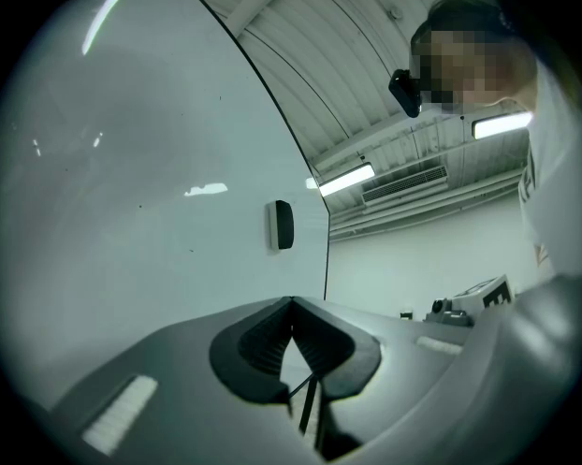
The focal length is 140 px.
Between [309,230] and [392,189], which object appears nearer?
[309,230]

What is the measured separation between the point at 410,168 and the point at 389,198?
0.516 metres

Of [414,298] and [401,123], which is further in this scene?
[414,298]

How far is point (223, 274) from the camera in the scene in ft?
0.634

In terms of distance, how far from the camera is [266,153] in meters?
0.313

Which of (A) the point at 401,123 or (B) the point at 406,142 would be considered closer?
(A) the point at 401,123

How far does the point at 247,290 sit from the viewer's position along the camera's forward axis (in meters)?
0.232

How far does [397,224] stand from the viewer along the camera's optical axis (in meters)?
1.970

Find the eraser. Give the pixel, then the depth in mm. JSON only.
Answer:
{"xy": [284, 224], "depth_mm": 299}

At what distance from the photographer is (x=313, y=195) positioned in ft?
2.005

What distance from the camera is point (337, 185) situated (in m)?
1.600

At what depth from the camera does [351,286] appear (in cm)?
211.1

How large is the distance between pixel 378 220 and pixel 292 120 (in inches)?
73.26

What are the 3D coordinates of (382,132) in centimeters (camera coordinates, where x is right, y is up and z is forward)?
(91.6, 101.2, 108.8)

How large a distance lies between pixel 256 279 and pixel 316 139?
1.718m

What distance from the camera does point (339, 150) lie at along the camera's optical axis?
1382 mm

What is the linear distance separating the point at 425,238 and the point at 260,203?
8.089ft

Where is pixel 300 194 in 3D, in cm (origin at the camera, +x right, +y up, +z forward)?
(3.4, 13.4, 48.1)
